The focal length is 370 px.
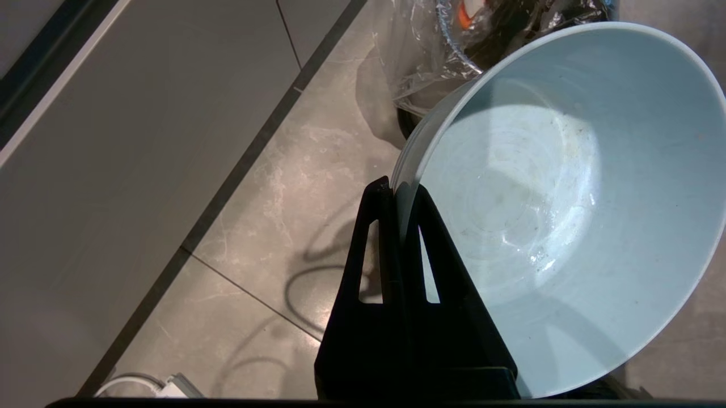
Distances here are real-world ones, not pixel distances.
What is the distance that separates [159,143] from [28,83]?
137 millimetres

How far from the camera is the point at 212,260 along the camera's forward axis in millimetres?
654

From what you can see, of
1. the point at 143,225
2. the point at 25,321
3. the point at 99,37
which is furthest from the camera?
the point at 143,225

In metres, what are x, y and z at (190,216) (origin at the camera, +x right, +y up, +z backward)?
(-0.245, -0.007, -0.523)

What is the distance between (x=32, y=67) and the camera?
23.7 cm

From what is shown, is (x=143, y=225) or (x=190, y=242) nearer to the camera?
(x=143, y=225)

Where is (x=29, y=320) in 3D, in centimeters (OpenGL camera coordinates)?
(-31.9, -10.4, -35.1)

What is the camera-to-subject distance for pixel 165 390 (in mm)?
621

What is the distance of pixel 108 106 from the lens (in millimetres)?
296

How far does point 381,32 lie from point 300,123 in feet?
0.907

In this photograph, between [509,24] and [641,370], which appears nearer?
[509,24]

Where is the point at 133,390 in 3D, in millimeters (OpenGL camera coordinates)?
(-393, -307, -628)

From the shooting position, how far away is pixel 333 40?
2.319 feet

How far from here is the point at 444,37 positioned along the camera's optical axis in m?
0.395

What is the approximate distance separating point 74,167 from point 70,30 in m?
0.107

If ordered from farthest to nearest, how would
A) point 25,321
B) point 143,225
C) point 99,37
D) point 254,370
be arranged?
point 254,370 > point 143,225 > point 25,321 > point 99,37

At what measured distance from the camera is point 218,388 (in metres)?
0.627

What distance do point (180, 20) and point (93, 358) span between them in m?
0.465

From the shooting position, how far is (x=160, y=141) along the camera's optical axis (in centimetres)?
37.9

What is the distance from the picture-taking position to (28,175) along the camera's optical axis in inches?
10.52

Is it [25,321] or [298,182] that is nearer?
[25,321]

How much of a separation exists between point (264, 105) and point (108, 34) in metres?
0.279

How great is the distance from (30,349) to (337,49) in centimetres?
63.2
